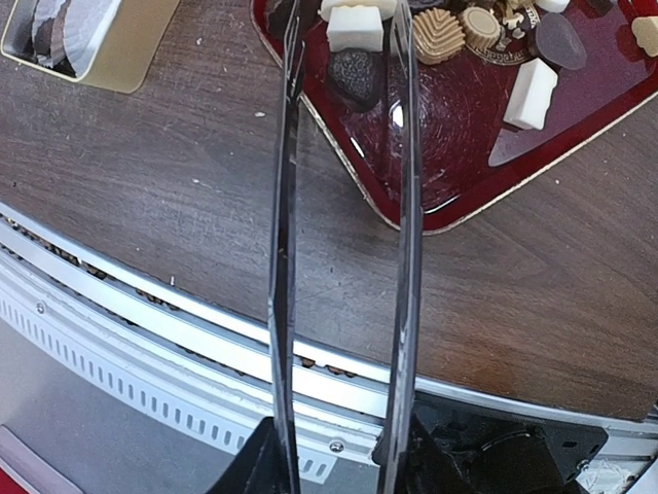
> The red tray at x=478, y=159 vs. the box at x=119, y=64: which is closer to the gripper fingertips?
The red tray
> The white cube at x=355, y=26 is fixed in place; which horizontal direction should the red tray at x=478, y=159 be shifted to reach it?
Left
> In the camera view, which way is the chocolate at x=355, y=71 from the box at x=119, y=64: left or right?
Right
